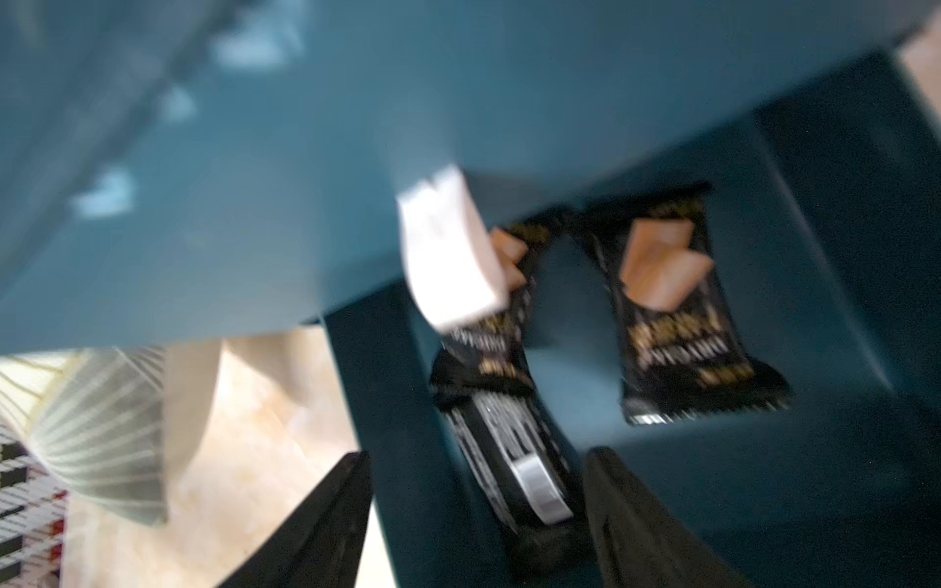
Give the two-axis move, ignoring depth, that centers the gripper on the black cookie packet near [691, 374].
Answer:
Right by 79 millimeters, then up by 8 millimeters.
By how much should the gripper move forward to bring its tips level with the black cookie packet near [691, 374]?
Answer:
33 millimeters.
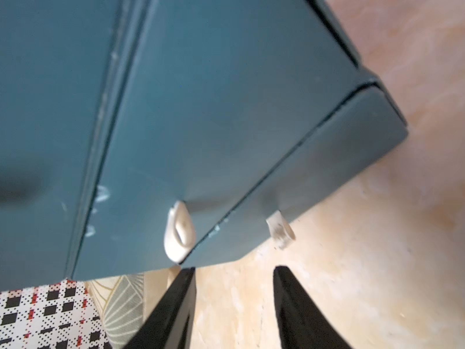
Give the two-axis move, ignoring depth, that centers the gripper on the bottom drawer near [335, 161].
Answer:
Right by 60 millimeters, then up by 41 millimeters.
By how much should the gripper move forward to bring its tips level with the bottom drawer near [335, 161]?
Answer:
43 millimeters.
